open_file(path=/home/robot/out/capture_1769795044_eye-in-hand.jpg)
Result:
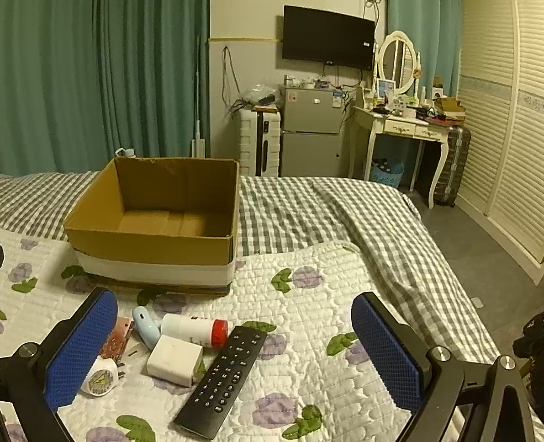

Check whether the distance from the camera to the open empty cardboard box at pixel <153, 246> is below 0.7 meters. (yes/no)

yes

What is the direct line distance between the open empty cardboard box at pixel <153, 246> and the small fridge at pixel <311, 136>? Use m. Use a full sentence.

The distance separating the open empty cardboard box at pixel <153, 246> and the small fridge at pixel <311, 136> is roughly 1.72 meters.

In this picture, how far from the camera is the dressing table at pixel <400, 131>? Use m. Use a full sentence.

The range from the camera to the dressing table at pixel <400, 131> is 1.79 meters.

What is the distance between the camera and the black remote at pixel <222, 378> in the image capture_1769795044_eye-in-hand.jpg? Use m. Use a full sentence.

In camera coordinates, the black remote at pixel <222, 378> in the image capture_1769795044_eye-in-hand.jpg has a depth of 0.25 meters.

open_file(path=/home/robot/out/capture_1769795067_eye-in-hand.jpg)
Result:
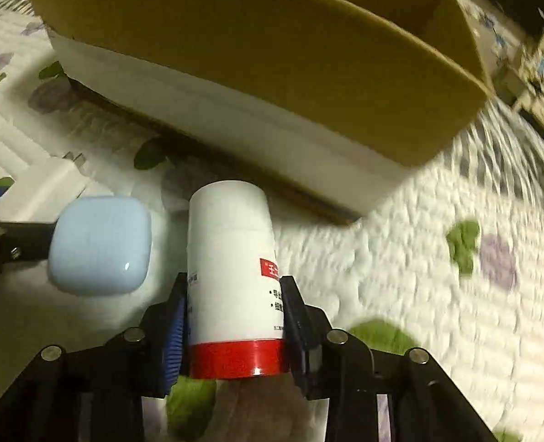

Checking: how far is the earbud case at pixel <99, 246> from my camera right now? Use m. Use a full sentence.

From the viewpoint of this photo, the earbud case at pixel <99, 246> is 0.10 meters away.

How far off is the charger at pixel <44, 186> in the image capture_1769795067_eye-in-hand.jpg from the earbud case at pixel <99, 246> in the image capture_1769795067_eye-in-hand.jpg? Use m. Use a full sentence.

Going straight from the earbud case at pixel <99, 246> in the image capture_1769795067_eye-in-hand.jpg to the charger at pixel <44, 186> in the image capture_1769795067_eye-in-hand.jpg covers 0.05 meters.

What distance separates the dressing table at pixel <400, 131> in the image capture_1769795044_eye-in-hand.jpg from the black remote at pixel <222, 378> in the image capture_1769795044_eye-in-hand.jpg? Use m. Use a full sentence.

The actual distance between the dressing table at pixel <400, 131> in the image capture_1769795044_eye-in-hand.jpg and the black remote at pixel <222, 378> in the image capture_1769795044_eye-in-hand.jpg is close to 1.98 meters.

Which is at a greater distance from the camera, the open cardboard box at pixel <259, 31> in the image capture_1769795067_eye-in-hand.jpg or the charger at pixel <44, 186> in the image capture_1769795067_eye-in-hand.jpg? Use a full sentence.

Of the open cardboard box at pixel <259, 31> in the image capture_1769795067_eye-in-hand.jpg and the charger at pixel <44, 186> in the image capture_1769795067_eye-in-hand.jpg, the more distant from the viewpoint is the charger.

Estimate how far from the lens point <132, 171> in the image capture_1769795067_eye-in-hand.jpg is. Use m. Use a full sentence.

Along the camera's viewing axis, point <132, 171> in the image capture_1769795067_eye-in-hand.jpg is 0.14 meters out.

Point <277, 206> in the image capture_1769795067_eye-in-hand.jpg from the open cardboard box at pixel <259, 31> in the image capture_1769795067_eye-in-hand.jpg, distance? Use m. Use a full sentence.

distance from point <277, 206> in the image capture_1769795067_eye-in-hand.jpg to the open cardboard box at pixel <259, 31> in the image capture_1769795067_eye-in-hand.jpg is roughly 0.09 meters

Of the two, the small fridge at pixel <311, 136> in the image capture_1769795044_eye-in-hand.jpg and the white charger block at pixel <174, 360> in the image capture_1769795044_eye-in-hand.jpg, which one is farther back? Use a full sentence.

Given the small fridge at pixel <311, 136> in the image capture_1769795044_eye-in-hand.jpg and the white charger block at pixel <174, 360> in the image capture_1769795044_eye-in-hand.jpg, the farther one from the lens is the small fridge.

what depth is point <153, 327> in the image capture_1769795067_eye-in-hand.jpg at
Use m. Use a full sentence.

The photo places point <153, 327> in the image capture_1769795067_eye-in-hand.jpg at a depth of 0.08 meters.

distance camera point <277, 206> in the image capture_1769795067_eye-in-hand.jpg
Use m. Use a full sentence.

The range from the camera to point <277, 206> in the image capture_1769795067_eye-in-hand.jpg is 0.14 meters.

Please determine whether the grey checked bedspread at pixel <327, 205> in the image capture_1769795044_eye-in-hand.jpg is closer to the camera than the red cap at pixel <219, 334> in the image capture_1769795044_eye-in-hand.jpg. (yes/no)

no

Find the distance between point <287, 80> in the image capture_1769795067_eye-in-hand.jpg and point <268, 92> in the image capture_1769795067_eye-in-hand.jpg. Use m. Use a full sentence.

Point <268, 92> in the image capture_1769795067_eye-in-hand.jpg lies at a distance from point <287, 80> in the image capture_1769795067_eye-in-hand.jpg of about 0.01 meters.

